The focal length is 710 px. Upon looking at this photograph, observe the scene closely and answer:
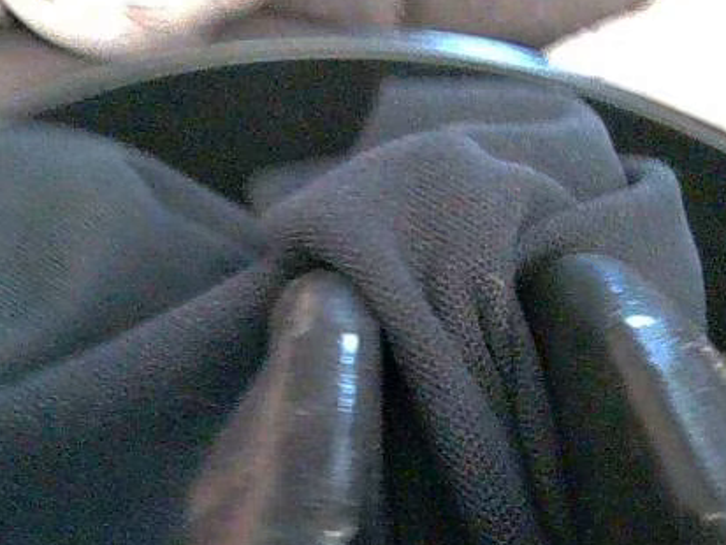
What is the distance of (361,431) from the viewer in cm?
6.2

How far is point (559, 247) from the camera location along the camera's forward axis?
0.10 meters

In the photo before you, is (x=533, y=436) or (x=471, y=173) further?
(x=471, y=173)

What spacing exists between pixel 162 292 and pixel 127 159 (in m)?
0.04

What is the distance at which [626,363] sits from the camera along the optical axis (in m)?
0.07

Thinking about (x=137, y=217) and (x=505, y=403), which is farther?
(x=137, y=217)

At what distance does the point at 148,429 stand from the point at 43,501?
1.5cm

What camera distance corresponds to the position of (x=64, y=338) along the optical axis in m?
0.10

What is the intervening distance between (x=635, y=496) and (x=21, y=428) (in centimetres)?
7.0

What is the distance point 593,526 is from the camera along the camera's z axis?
69 millimetres

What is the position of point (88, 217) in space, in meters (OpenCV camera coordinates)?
(-0.046, -0.009, 0.118)

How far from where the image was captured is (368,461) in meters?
0.06

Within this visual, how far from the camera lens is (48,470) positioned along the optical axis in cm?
8.6

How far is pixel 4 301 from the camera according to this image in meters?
0.11

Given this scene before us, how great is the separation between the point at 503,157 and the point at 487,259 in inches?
1.43

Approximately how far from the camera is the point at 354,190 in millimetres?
98

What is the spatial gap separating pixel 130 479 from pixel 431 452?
0.04 metres

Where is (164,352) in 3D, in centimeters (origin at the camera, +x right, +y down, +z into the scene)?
(-2.6, 1.1, 9.3)

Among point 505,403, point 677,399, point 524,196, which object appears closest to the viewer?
point 677,399

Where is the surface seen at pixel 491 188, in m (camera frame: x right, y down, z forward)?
(0.018, -0.011, 0.100)

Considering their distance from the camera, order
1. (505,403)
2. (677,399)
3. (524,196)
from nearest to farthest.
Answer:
(677,399), (505,403), (524,196)

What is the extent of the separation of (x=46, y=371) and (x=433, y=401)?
0.05 metres
